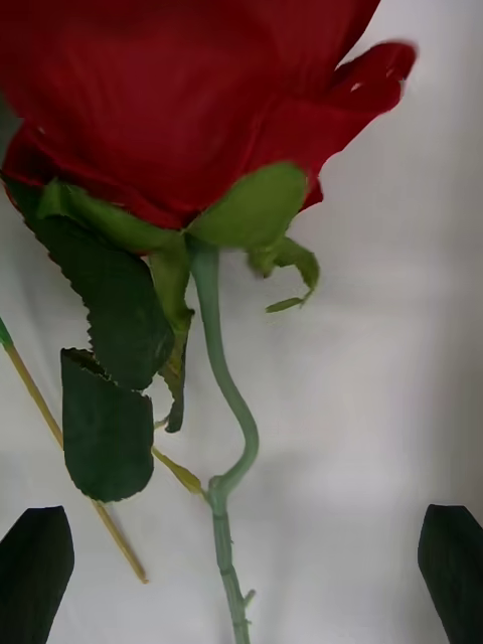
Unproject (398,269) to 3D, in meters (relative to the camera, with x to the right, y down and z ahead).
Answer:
(0.055, -0.018, 0.133)

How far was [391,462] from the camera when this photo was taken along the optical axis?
0.506 feet

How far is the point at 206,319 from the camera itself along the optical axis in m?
0.14

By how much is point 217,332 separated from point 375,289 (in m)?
0.06

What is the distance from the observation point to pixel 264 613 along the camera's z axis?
0.19 m

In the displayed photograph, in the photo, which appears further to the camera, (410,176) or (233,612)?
(233,612)

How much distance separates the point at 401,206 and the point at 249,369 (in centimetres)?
7.7

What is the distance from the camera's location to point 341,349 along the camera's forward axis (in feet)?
0.47

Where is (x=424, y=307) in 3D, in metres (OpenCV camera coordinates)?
(0.065, -0.006, 0.135)

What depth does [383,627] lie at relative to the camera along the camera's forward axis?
0.18 metres

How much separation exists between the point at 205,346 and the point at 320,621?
14.5 cm

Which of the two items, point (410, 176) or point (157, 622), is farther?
point (157, 622)

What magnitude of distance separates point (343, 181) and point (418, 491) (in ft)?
0.40

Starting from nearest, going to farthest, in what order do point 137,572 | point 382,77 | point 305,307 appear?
point 382,77 < point 305,307 < point 137,572

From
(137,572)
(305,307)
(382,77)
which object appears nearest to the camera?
(382,77)

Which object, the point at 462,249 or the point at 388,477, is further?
the point at 388,477

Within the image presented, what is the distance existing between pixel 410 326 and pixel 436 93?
0.240 feet

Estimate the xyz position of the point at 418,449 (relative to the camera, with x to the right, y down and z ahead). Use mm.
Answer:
(70, 49, 151)

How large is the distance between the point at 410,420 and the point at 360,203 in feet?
0.27

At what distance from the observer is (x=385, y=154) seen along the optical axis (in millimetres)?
123

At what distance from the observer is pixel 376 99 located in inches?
4.50

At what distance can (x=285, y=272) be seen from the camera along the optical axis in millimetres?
137

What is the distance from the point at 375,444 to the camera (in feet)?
0.50
